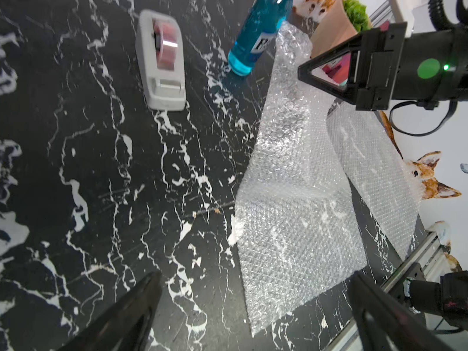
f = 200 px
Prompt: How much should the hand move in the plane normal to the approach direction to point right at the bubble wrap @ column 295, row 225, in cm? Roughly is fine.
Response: Move the gripper 7 cm right and 16 cm down.

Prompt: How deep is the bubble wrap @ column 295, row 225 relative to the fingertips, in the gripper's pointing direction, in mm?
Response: About 217 mm along the axis.

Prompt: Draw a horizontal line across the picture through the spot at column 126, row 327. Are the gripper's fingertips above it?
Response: Yes.

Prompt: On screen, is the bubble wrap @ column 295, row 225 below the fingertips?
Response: No.

